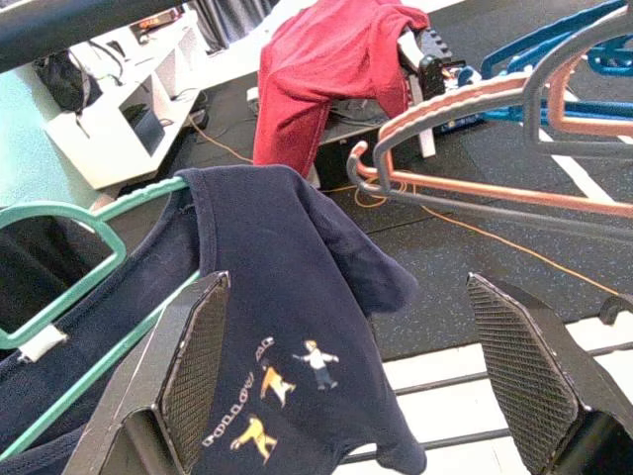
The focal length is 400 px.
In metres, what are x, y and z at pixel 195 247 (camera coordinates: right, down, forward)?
(-0.087, 0.010, 0.283)

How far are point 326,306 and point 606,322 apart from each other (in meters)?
0.754

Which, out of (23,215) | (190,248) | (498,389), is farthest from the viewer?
(190,248)

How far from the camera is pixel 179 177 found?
10.23 inches

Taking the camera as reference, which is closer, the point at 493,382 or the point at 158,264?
the point at 493,382

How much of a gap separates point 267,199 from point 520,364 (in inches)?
9.83

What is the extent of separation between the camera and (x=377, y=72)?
3.782ft

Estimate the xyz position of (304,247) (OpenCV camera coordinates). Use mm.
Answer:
(-12, 13, 355)

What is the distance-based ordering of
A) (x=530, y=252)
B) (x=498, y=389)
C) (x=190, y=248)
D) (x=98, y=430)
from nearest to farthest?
(x=98, y=430) → (x=498, y=389) → (x=190, y=248) → (x=530, y=252)

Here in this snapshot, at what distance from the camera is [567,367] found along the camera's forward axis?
0.072 m

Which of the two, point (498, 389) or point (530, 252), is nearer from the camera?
point (498, 389)

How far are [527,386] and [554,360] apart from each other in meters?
0.011

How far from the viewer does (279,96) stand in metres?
1.249

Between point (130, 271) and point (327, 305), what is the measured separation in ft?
0.675

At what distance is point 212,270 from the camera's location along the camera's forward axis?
27.6 cm

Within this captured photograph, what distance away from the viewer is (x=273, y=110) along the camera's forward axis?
4.156 ft

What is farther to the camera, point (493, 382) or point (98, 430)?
point (493, 382)

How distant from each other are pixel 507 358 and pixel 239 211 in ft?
0.764

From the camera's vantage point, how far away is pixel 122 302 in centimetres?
25.0

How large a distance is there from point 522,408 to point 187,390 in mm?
68

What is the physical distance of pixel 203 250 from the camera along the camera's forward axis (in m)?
0.271

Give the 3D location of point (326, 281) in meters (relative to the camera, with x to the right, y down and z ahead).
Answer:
(0.009, 0.047, 0.392)

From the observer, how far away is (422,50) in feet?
3.784
